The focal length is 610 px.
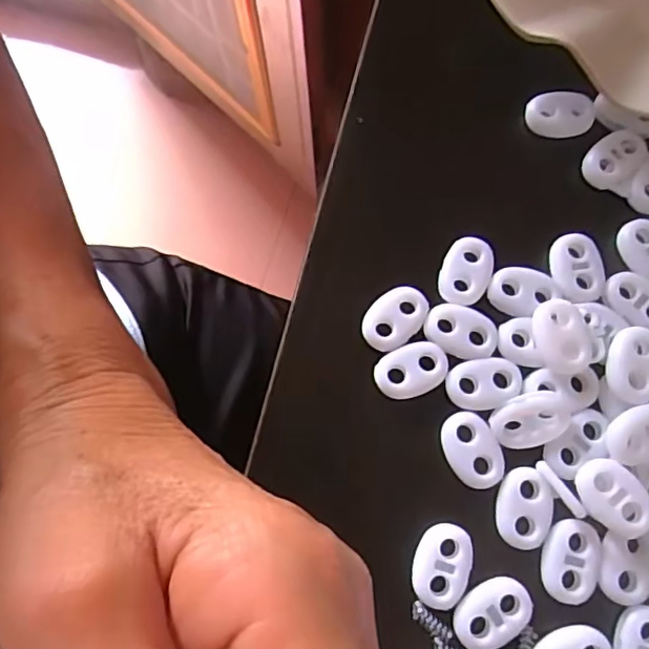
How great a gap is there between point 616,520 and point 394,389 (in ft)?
0.232

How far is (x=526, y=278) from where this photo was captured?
0.626ft

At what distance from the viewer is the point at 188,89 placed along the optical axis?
1101 mm

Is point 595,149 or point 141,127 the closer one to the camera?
point 595,149

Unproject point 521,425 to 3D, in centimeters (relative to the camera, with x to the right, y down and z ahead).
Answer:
(5.8, 3.0, 17.9)

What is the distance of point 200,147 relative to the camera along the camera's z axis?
1.181m

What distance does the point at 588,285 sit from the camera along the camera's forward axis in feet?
0.625

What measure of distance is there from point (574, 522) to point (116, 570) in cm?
12.9

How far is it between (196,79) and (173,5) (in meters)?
0.137

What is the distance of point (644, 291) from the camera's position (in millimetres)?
188

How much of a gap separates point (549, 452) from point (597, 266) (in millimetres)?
61

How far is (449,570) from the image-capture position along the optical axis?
170mm

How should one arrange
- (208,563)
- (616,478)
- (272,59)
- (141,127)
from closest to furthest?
(208,563), (616,478), (272,59), (141,127)

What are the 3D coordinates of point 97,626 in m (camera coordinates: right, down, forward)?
(-0.037, 0.049, 0.099)

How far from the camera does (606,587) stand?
0.169 metres

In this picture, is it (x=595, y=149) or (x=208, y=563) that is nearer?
(x=208, y=563)

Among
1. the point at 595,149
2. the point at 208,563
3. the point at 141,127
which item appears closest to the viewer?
the point at 208,563

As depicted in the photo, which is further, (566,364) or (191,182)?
(191,182)

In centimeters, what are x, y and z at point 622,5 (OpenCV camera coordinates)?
(10.4, -11.1, 21.2)

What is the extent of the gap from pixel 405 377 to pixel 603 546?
0.240 ft

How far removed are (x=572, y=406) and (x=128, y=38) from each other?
1138mm

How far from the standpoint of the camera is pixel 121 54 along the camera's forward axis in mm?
1124

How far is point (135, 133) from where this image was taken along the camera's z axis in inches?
49.20
